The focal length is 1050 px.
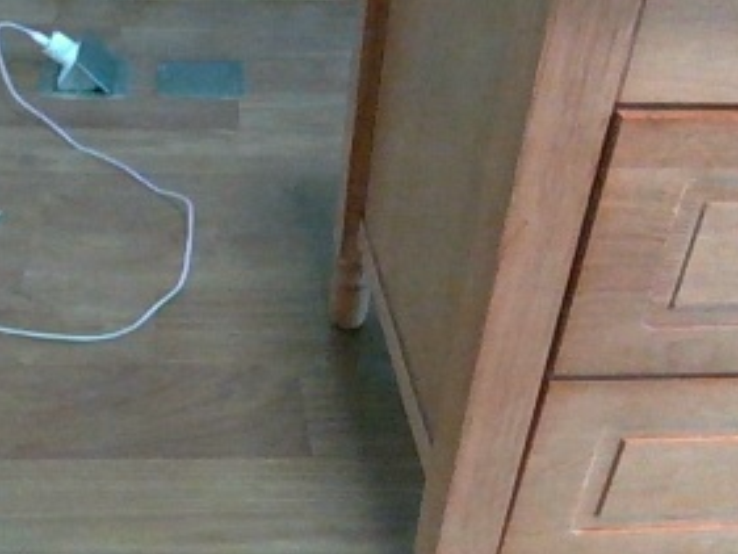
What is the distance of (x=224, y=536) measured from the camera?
0.775m

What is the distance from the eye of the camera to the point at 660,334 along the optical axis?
1.751 feet

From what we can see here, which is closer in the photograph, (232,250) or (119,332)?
(119,332)

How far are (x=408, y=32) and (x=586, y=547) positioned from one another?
33.9 cm

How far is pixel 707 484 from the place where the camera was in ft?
1.989

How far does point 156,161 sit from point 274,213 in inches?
7.18

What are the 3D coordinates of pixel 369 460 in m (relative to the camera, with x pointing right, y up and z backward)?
(-0.002, -0.148, -0.856)

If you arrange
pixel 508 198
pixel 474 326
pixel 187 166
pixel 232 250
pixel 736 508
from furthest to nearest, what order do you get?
1. pixel 187 166
2. pixel 232 250
3. pixel 736 508
4. pixel 474 326
5. pixel 508 198

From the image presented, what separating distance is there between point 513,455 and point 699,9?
0.826ft

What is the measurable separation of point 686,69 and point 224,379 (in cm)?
56.7

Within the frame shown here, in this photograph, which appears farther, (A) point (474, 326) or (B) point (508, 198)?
(A) point (474, 326)

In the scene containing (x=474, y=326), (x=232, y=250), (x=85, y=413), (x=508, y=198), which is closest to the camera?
(x=508, y=198)

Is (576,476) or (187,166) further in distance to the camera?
(187,166)

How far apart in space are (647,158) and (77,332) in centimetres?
63.1

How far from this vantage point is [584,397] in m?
0.551

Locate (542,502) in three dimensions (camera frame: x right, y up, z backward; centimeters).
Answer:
(9.4, -12.4, -59.8)

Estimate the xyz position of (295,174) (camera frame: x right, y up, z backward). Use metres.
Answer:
(-0.088, 0.121, -1.232)

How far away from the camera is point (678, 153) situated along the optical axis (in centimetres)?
47.2

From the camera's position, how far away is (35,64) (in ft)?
4.683

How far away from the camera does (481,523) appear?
0.605 m

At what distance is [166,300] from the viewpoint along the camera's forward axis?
1.006 meters

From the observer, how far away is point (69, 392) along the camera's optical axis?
2.911 ft
